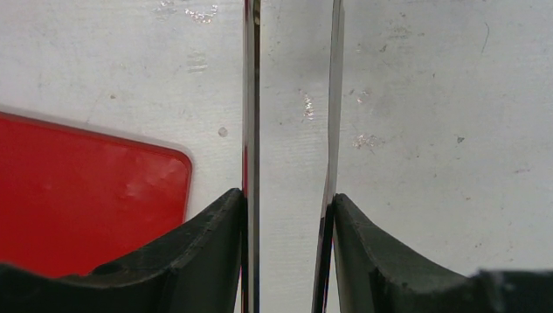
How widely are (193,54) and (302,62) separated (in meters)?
0.070

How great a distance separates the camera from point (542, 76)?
23.8cm

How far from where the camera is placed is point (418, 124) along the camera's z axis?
0.256 metres

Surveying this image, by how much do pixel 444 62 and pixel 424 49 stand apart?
16 millimetres

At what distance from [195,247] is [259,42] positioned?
178mm

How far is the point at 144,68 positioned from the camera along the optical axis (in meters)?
0.252

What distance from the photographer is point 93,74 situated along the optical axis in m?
0.256

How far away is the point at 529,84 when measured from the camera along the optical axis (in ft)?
0.789

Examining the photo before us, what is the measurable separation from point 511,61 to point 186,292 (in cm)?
25.0

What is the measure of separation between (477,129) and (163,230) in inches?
9.51

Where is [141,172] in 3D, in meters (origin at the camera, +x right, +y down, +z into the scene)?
(-0.096, 0.012, 0.277)

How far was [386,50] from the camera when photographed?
238 mm

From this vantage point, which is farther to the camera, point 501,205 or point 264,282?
point 264,282

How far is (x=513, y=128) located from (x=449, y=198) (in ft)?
0.221

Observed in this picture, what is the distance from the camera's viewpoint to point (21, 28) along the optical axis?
0.808ft

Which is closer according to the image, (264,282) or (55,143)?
(55,143)

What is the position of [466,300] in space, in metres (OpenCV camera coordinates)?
(0.018, 0.013, 0.034)

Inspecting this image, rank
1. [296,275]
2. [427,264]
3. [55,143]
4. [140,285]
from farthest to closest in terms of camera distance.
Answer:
1. [296,275]
2. [55,143]
3. [427,264]
4. [140,285]

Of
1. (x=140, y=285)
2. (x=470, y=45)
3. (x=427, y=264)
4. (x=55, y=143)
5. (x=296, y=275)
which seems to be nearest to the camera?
(x=140, y=285)

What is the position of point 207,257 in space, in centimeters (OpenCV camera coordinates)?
(-1.6, 2.4, 9.1)

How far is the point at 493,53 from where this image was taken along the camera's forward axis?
234 millimetres

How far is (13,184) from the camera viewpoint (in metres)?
0.288

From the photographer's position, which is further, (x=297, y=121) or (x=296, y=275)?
(x=296, y=275)
